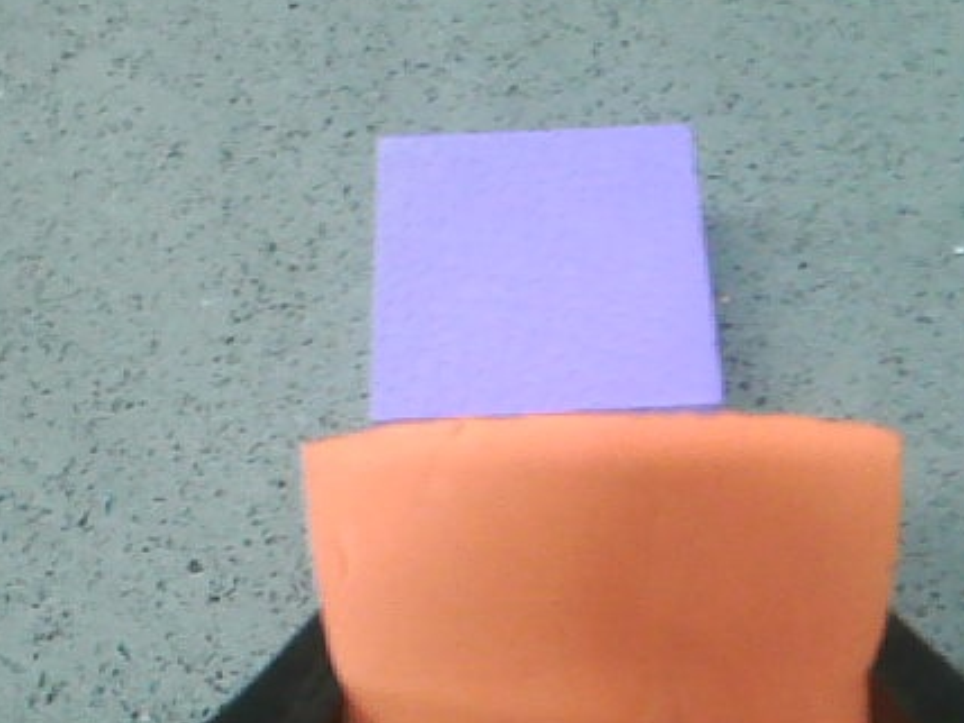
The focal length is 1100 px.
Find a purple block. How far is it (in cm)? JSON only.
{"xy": [542, 275], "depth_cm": 19.7}
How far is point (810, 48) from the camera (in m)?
0.298
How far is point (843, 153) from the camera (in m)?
0.282
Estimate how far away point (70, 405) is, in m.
0.256
